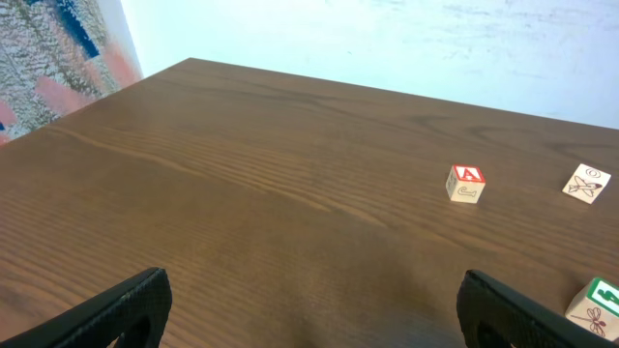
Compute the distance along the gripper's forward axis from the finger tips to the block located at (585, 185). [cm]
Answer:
About 24.2 cm along the axis.
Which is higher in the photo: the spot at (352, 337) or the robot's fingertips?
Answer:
In the photo, the robot's fingertips appear higher than the spot at (352, 337).
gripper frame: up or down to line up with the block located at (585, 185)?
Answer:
Shift down.
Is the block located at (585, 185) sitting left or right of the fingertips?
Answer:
For the block located at (585, 185), it's right.
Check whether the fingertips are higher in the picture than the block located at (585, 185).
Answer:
No.
